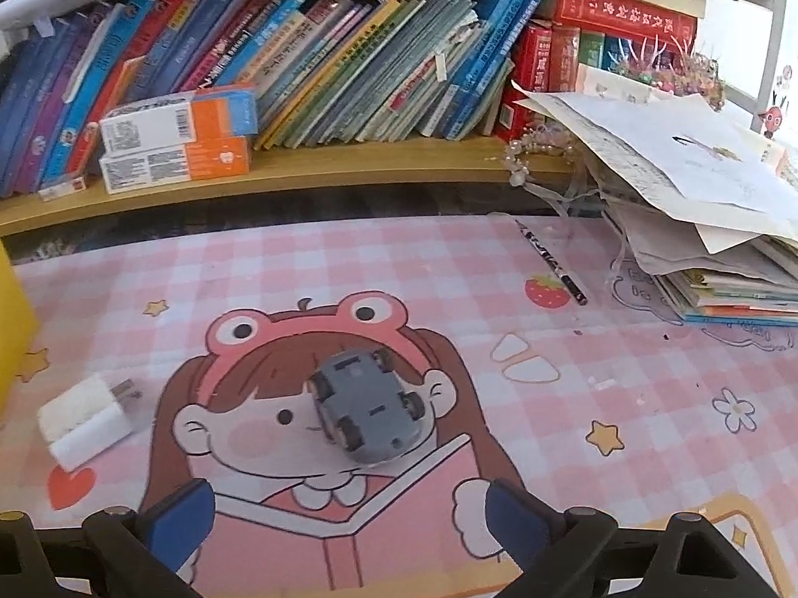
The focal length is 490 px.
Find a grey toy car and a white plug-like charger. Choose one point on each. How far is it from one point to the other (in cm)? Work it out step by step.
Grey toy car: pixel (372, 418), depth ≈ 22.9 cm
White plug-like charger: pixel (86, 418), depth ≈ 24.6 cm
Difference across the image ≈ 15.9 cm
Depth difference = 24.6 − 22.9 = 1.7 cm
Straight-line distance = √(difference across the image² + depth difference²) = √(15.9² + 1.7²) = 16.0 cm
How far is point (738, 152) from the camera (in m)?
0.338
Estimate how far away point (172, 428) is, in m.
0.276
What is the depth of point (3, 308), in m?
0.294
